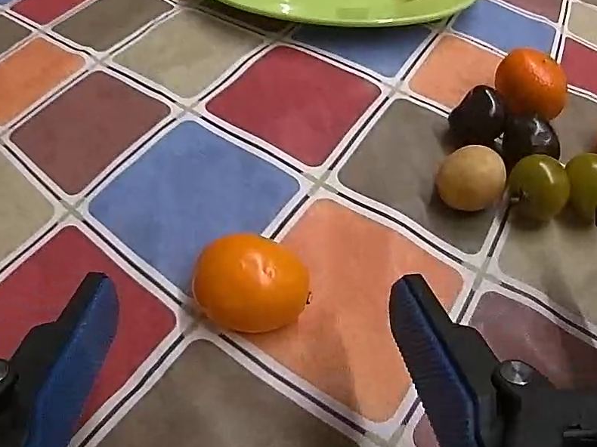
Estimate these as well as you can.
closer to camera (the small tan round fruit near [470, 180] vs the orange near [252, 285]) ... the orange
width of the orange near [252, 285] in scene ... 0.04 m
